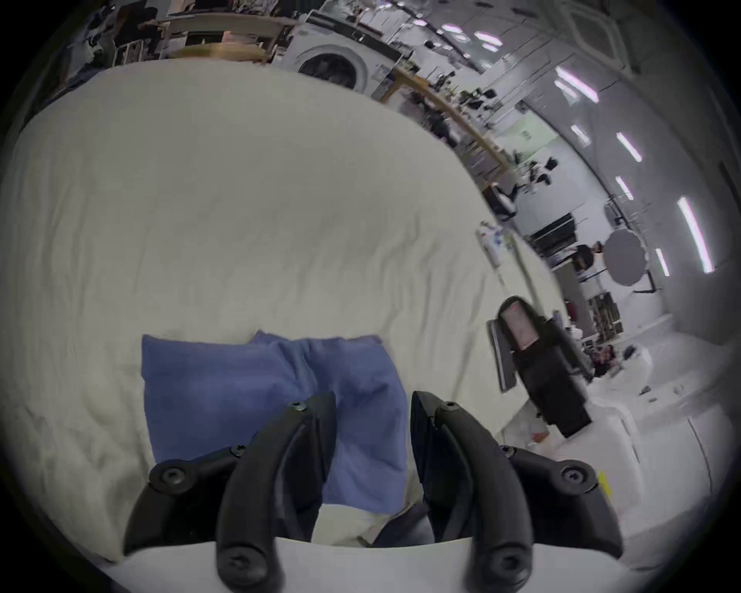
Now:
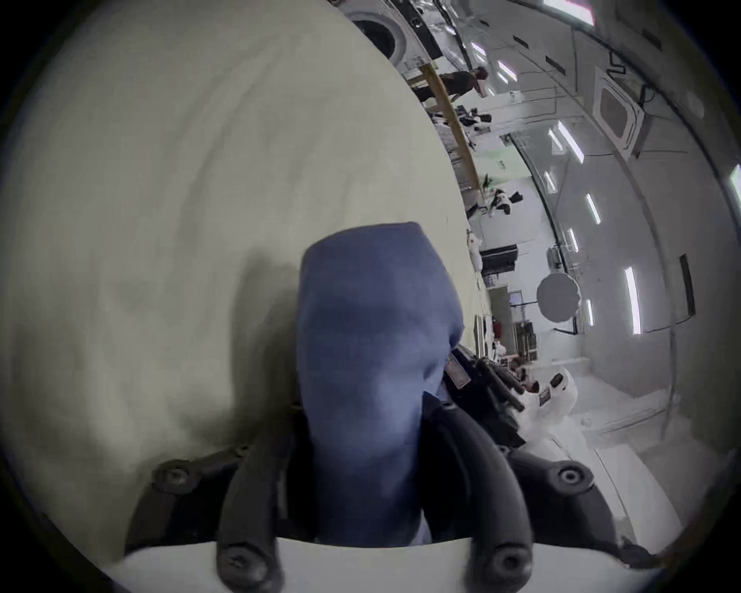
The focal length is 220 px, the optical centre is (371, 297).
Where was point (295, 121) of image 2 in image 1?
[186, 254]
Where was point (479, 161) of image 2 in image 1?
[503, 140]
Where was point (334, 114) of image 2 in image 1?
[221, 221]
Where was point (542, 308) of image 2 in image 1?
[612, 274]
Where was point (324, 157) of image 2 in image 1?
[209, 268]
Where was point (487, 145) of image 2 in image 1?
[506, 120]
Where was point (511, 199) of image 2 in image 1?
[547, 167]
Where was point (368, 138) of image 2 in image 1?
[263, 216]
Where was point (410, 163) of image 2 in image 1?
[340, 201]
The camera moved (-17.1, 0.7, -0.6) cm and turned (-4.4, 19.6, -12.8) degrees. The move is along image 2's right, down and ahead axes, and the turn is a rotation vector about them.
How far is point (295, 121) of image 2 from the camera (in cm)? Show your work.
In image 1: (186, 254)
Lens distortion: too large to triangulate
Estimated depth ≈ 9.9 cm
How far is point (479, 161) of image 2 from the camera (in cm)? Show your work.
In image 1: (503, 140)
Lens distortion: too large to triangulate
Estimated depth ≈ 418.2 cm
